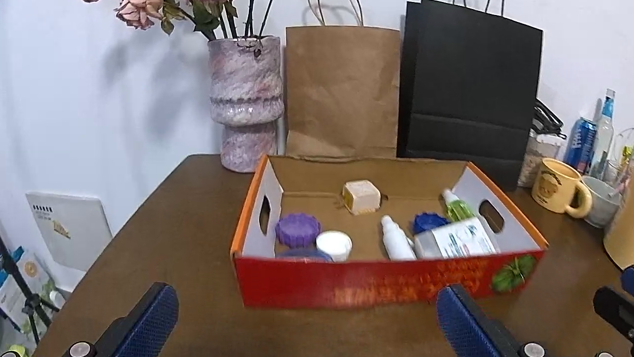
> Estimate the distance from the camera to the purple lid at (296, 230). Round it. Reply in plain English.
That's 36 cm.
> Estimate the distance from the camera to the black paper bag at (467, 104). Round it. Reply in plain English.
That's 46 cm.
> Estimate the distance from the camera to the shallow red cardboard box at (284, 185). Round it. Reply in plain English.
That's 47 cm.
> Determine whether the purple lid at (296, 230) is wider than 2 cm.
yep
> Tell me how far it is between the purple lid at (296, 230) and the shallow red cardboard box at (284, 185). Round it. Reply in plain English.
My estimate is 12 cm.
